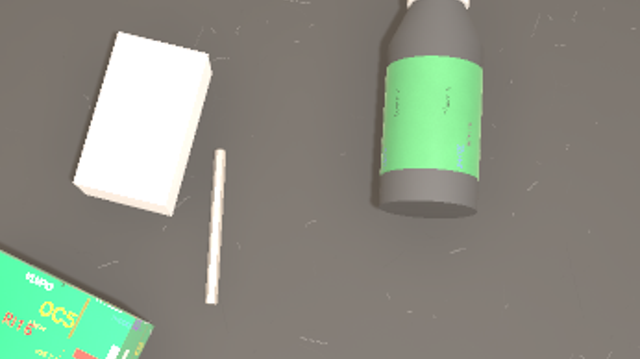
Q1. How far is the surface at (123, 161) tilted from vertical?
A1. 90°

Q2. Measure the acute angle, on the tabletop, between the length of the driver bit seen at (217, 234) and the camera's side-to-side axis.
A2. 88°

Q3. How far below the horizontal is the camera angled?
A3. 78°

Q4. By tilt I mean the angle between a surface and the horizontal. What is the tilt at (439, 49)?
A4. 4°

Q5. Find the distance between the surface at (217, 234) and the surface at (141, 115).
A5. 7 centimetres

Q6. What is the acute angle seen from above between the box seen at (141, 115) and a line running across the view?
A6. 76°

